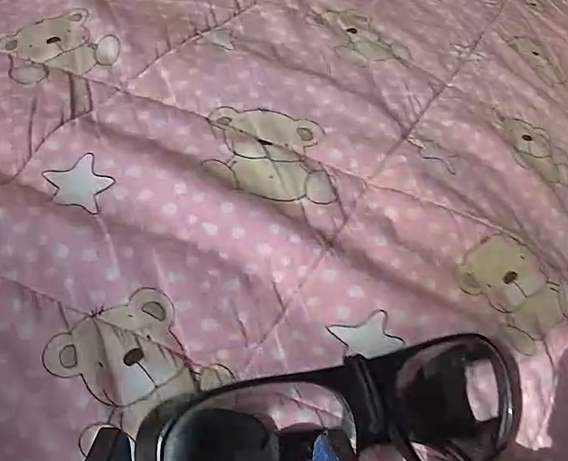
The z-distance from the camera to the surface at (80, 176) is 0.199 m.
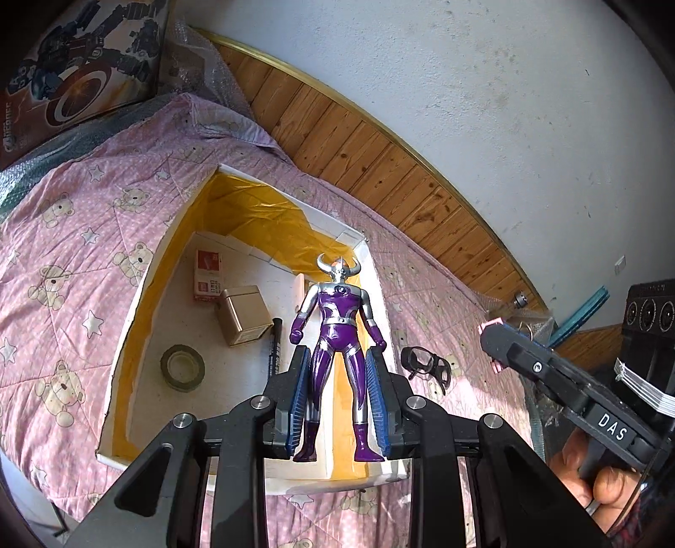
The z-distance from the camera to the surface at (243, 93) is 0.493 m.
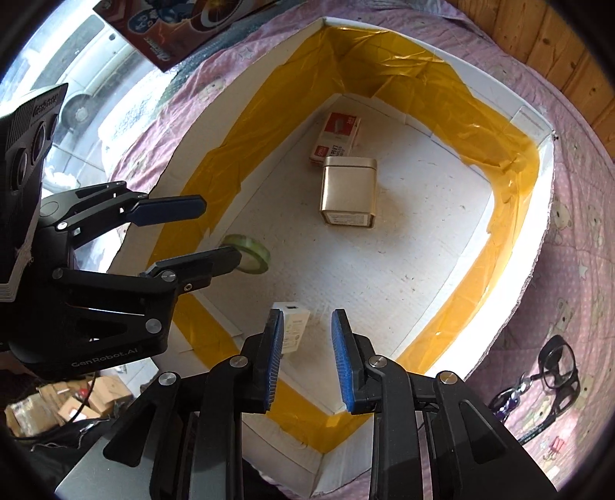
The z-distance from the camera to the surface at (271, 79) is 0.164 m.
